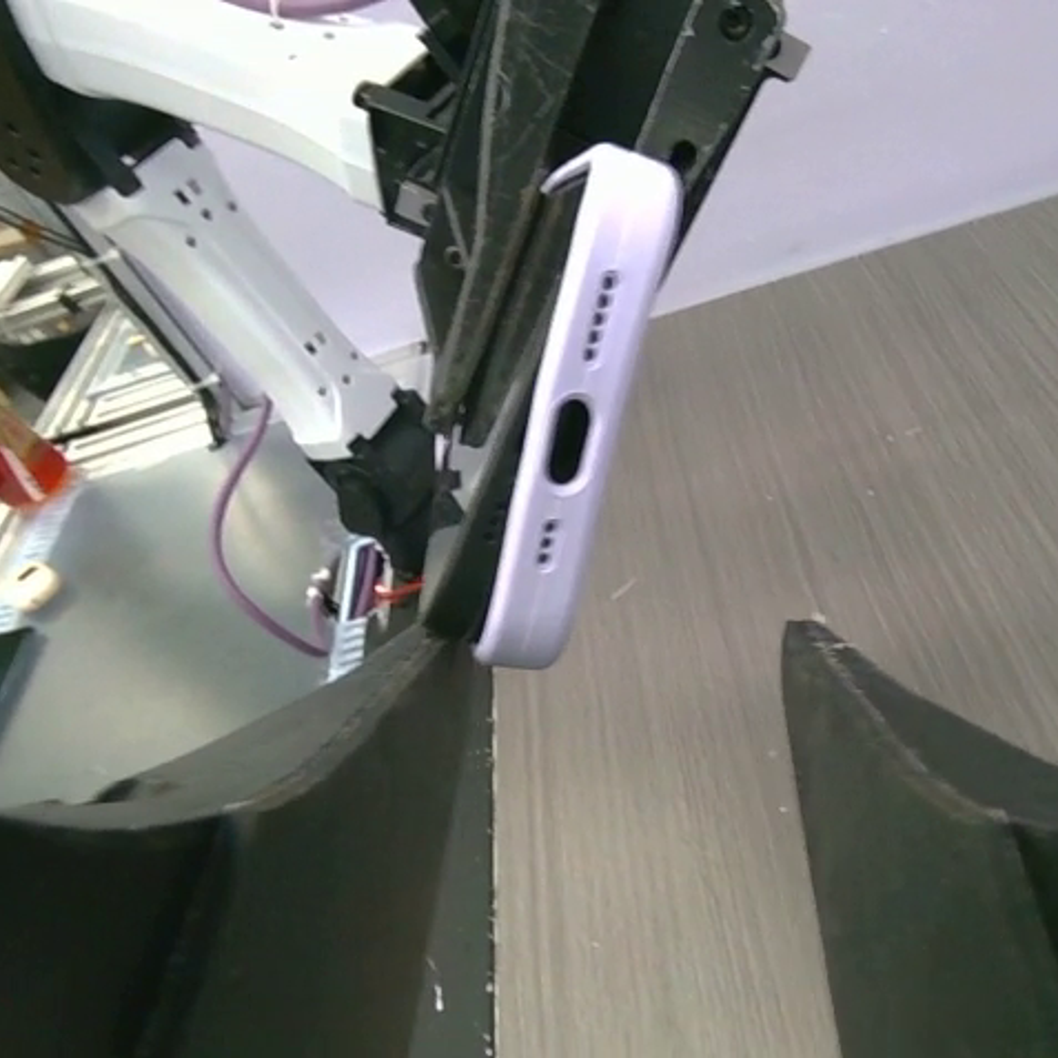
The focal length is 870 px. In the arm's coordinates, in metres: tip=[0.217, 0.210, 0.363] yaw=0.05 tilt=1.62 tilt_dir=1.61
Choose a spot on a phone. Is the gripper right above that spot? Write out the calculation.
Phone: pixel (626, 220)
Where the gripper would land: (625, 636)
Offset right in the picture ≈ 0.017 m
Offset up in the picture ≈ 0.012 m
Picture right, in the arm's axes = (cos(yaw), sin(yaw)) = (cos(0.05), sin(0.05)) = (0.999, 0.050)
Picture up, in the arm's axes = (-sin(yaw), cos(yaw)) = (-0.050, 0.999)
Move = offset right × picture right + offset up × picture up = 0.017 × (0.999, 0.050) + 0.012 × (-0.050, 0.999) = (0.016, 0.013) m
New position = tip + move = (0.217, 0.210) + (0.016, 0.013) = (0.233, 0.223) m
Distance to move = √(0.016² + 0.013²) = 0.021 m
Lined up (within 0.02 m)? 0.021 ≥ 0.02, so no
